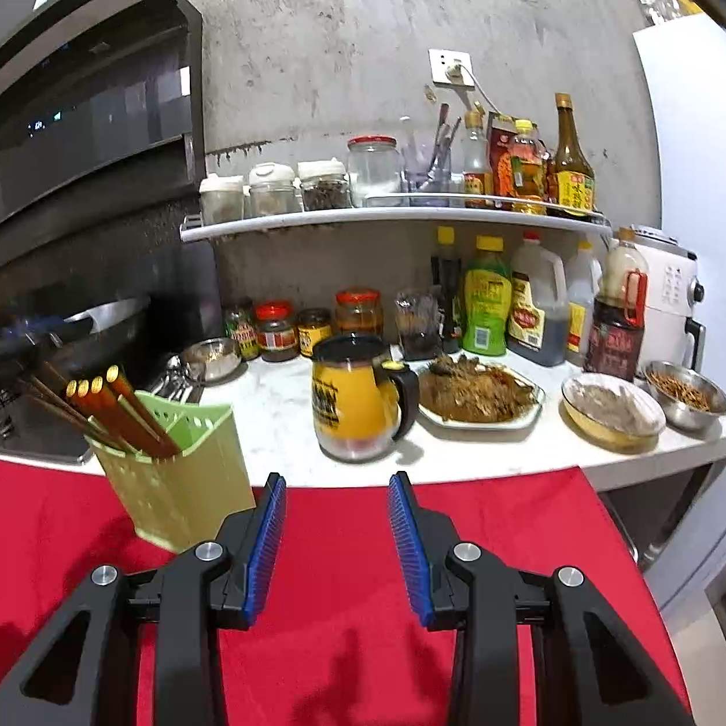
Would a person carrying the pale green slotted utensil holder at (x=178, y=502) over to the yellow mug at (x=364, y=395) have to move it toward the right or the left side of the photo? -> Right.
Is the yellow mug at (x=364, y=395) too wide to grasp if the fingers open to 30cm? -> No.
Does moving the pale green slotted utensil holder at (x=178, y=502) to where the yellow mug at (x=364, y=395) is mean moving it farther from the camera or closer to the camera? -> Farther.
